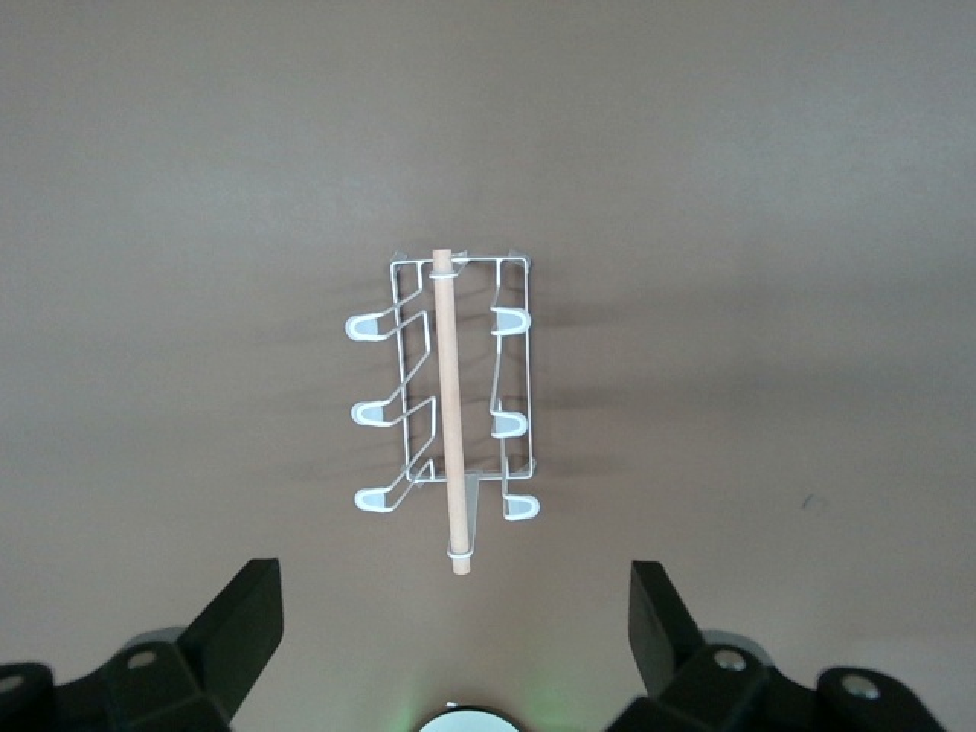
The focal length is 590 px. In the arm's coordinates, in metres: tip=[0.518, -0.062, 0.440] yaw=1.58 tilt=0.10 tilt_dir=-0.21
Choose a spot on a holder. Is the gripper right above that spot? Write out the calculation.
Holder: at (511, 426)
Going straight down, the gripper lands at: (492, 352)
Offset right in the image ≈ 0.018 m
Offset up in the image ≈ -0.033 m
Image right, in the arm's axes = (cos(yaw), sin(yaw)) = (cos(1.58), sin(1.58)) = (-0.009, 1.000)
Image up, in the arm's axes = (-sin(yaw), cos(yaw)) = (-1.000, -0.009)
Move = offset right × image right + offset up × image up = 0.018 × (-0.009, 1.000) + (-0.033) × (-1.000, -0.009) = (0.033, 0.018) m
Target = tip + move = (0.518, -0.062) + (0.033, 0.018) = (0.551, -0.044) m
Length of the move = √(0.033² + 0.018²) = 0.038 m
Lined up (within 0.02 m)? 0.038 ≥ 0.02, so no
